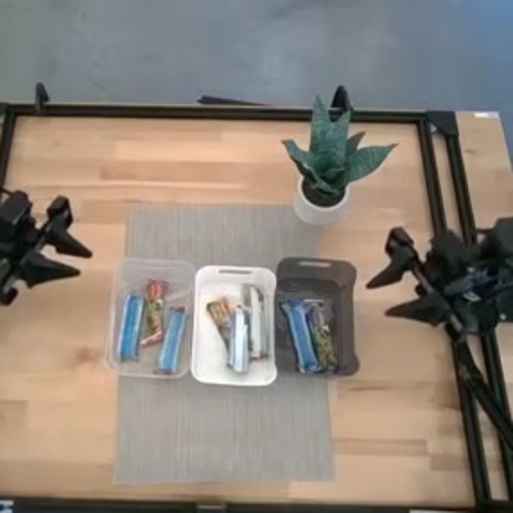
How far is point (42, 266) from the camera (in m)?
0.795
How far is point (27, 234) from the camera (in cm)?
83.6
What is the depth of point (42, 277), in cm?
81.4
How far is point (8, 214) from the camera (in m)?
0.775
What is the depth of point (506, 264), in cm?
78.5
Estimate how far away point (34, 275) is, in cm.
81.6
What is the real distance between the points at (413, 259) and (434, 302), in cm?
8.4
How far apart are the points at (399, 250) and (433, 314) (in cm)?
10.2
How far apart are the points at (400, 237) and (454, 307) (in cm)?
13.2
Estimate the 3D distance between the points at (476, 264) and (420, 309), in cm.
9.8
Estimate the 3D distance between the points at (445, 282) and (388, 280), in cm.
8.0
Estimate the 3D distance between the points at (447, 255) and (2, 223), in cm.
60.4
